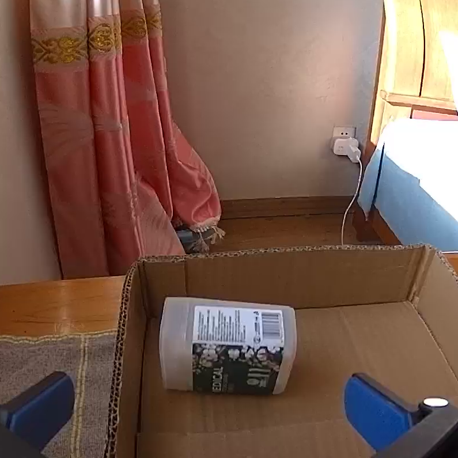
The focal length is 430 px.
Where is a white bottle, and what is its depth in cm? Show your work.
Pixel: (227, 347)
Endpoints: (158, 342), (294, 354)
Apparent span = sqrt((294 - 158)**2 + (354 - 342)**2) = 137 px
Real span ~ 8.4 cm
Depth = focal length * real span / apparent span = 430 * 8.4 / 137 = 26.4 cm
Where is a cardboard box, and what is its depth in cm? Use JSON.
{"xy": [439, 326], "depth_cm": 32.2}
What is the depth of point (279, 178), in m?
1.461
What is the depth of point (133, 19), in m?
0.743
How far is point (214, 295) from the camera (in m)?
0.345
